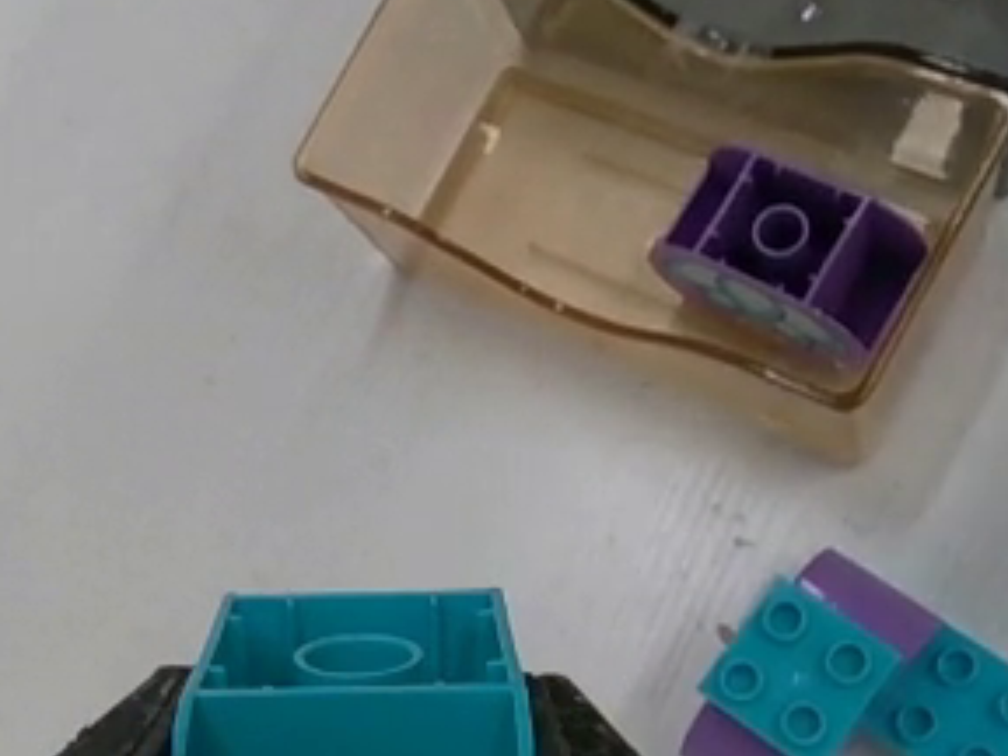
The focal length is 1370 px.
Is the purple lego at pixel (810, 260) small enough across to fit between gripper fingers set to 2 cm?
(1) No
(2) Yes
(1) No
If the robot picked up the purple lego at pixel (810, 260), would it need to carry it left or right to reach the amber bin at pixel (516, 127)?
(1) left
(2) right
(1) left
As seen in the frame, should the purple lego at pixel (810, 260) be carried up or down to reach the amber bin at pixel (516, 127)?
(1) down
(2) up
(2) up
